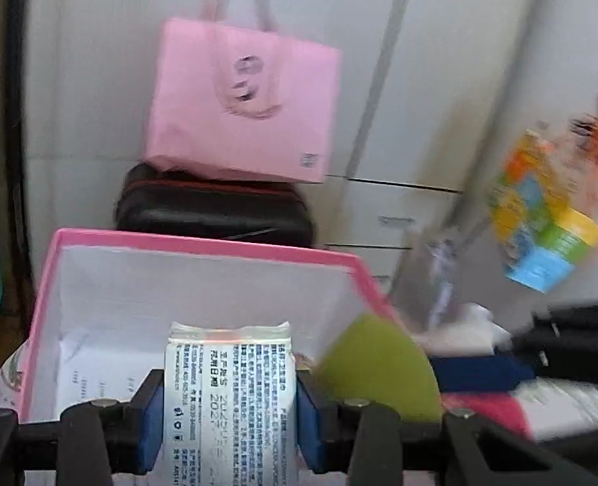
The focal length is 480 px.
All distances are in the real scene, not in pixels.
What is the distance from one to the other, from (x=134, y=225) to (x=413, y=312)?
819 millimetres

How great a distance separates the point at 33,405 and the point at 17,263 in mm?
959

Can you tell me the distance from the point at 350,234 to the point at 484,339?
2.622 feet

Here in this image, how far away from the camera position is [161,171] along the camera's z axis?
33.78 inches

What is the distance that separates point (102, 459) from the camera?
0.238ft

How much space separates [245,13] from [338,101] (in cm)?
27.1

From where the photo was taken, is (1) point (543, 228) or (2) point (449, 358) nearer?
(2) point (449, 358)

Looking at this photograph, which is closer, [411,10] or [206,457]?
[206,457]

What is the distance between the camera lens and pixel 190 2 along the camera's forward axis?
0.776 metres

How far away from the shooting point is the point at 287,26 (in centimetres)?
85.8

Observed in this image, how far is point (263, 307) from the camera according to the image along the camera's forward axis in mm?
339

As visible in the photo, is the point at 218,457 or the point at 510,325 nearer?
the point at 218,457

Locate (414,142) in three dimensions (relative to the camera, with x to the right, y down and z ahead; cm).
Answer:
(27.5, -23.5, 110.3)

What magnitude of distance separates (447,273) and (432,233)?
12.0cm

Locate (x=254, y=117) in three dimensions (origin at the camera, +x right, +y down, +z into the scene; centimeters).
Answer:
(-7.2, -21.5, 81.0)

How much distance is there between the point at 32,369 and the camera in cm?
18.7

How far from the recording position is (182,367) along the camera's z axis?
0.132 metres

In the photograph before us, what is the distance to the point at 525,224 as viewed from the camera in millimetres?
871

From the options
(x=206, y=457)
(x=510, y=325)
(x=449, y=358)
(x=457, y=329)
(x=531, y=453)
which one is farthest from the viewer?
(x=510, y=325)

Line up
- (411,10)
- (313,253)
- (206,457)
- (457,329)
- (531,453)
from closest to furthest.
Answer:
(531,453), (206,457), (313,253), (457,329), (411,10)

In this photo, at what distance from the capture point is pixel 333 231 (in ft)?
3.897

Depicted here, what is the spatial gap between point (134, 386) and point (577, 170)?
2.858 ft

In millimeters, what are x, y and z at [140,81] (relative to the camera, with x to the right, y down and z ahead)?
(-287, -304, 831)
